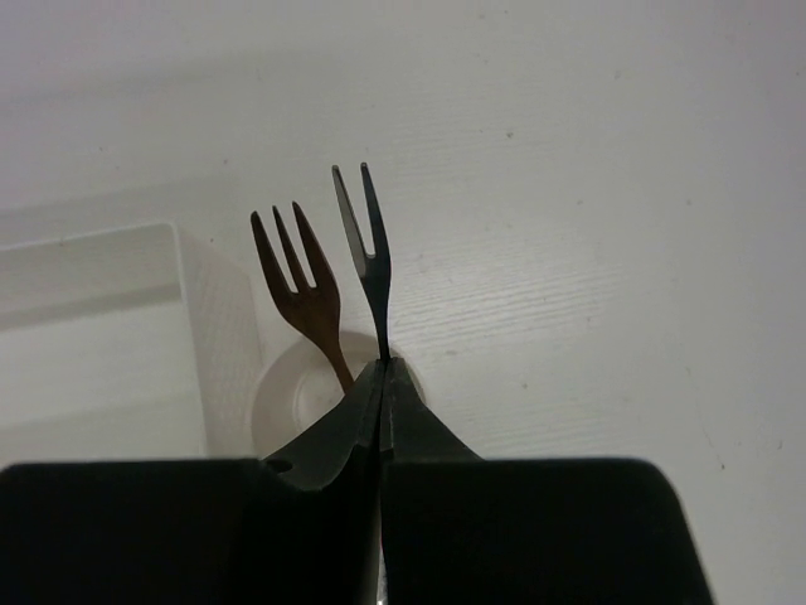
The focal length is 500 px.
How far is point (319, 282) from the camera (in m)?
0.184
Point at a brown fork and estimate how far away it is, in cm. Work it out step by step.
Pixel: (311, 309)
Endpoints: (279, 309), (336, 290)
Size in the image = sqrt((336 - 279)^2 + (309 - 290)^2) = 60 px
Actual size: about 2.2 cm
Depth = focal length * actual size / size in the image = 500 * 2.2 / 60 = 18.3 cm
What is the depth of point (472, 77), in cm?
31.3
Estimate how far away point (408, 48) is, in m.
0.314
